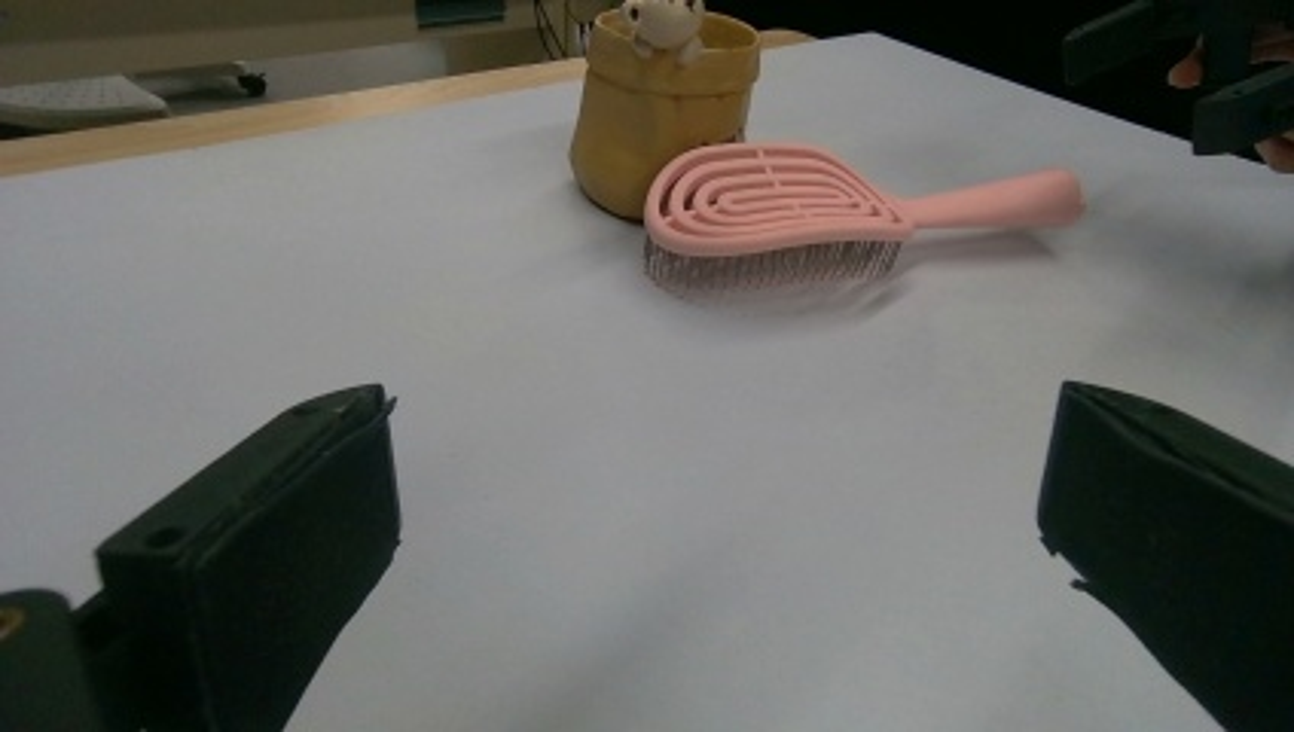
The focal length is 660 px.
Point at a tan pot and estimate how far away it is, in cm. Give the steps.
Pixel: (663, 108)
Edges: (585, 101), (741, 128)
Apparent size = sqrt((741 - 585)**2 + (128 - 101)**2) = 158 px
Actual size ~ 7.2 cm
Depth = focal length * actual size / apparent size = 660 * 7.2 / 158 = 30.1 cm
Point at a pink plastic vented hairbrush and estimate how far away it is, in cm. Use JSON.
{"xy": [767, 218], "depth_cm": 26.6}
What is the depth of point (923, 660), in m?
0.164
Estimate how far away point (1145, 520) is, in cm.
6.8
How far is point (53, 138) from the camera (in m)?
0.348
